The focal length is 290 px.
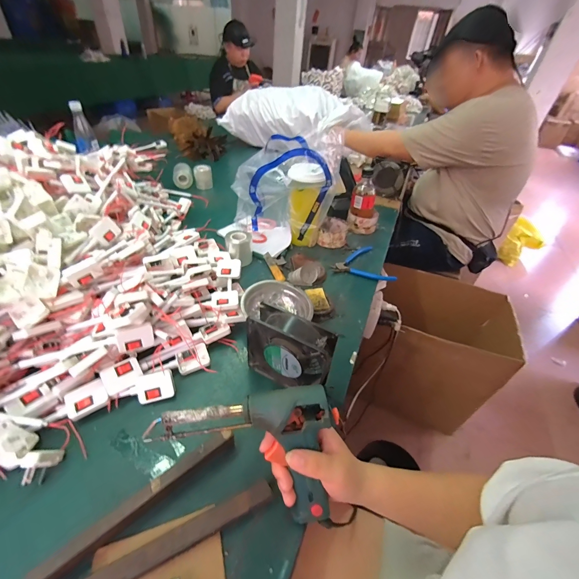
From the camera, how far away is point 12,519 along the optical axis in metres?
0.299

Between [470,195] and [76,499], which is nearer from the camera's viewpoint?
[76,499]

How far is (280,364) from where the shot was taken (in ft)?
1.348

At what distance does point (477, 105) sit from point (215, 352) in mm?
1049

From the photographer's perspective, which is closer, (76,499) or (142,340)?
(76,499)

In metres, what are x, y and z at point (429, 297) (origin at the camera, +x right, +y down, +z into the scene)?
(0.612, 0.037, 1.272)

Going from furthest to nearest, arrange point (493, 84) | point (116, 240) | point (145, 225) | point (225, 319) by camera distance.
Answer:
point (493, 84)
point (145, 225)
point (116, 240)
point (225, 319)

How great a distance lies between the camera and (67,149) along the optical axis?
2.199 ft

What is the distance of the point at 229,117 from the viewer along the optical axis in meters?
1.336

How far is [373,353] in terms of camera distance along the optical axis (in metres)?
1.014

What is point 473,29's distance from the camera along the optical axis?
95.0 cm

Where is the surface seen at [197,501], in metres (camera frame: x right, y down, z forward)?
(-0.109, 0.249, 0.339)

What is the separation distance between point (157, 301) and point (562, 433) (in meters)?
1.812

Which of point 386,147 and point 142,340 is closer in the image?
point 142,340

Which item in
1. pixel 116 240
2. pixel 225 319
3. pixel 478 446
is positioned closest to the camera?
pixel 225 319

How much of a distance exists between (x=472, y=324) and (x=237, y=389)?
3.874 ft

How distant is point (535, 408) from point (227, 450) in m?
1.676

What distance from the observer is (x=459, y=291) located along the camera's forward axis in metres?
1.204

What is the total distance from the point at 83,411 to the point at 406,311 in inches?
49.35

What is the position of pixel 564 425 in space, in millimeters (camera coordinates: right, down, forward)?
(1268, 627, 1359)

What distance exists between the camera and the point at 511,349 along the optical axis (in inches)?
46.38

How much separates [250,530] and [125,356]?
28.6 centimetres

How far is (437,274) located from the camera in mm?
1206
